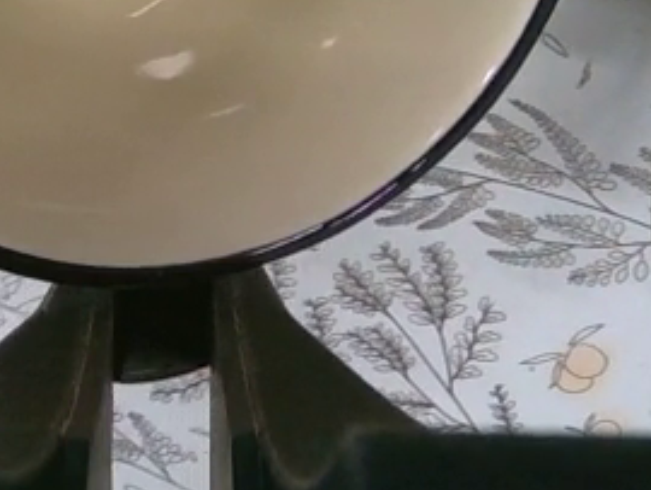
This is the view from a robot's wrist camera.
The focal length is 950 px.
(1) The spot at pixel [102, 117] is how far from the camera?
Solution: around 4.8 inches
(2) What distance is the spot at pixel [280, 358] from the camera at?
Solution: around 3.8 inches
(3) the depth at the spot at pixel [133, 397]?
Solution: around 9.4 inches
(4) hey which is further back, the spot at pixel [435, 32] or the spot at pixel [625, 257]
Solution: the spot at pixel [625, 257]
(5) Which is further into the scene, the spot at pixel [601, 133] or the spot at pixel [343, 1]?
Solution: the spot at pixel [601, 133]
